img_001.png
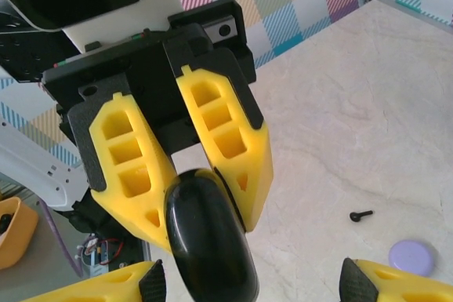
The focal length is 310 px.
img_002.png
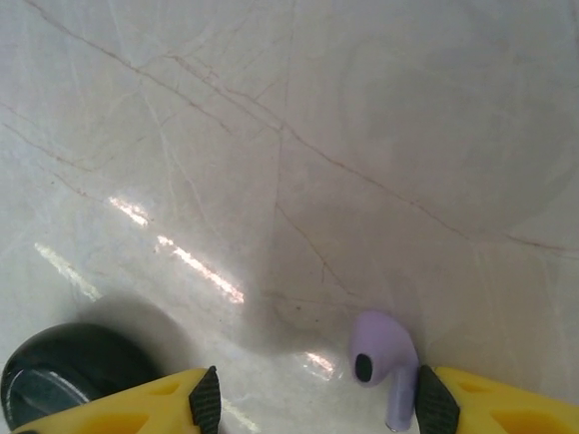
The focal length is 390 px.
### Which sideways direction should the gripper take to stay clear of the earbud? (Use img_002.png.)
left

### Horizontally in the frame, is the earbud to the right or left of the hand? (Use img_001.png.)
right

